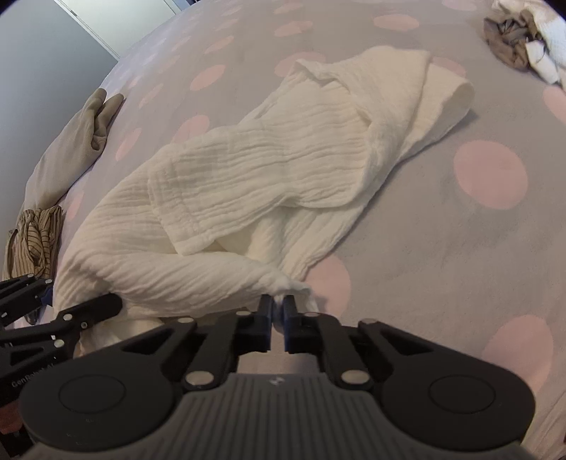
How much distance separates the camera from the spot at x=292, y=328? 3.7 inches.
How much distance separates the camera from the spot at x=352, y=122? 7.5 inches.
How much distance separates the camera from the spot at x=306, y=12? 13.9 inches.
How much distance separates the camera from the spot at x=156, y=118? 15.0 inches.
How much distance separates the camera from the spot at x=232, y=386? 2.1 inches.
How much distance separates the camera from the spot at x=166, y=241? 6.9 inches.
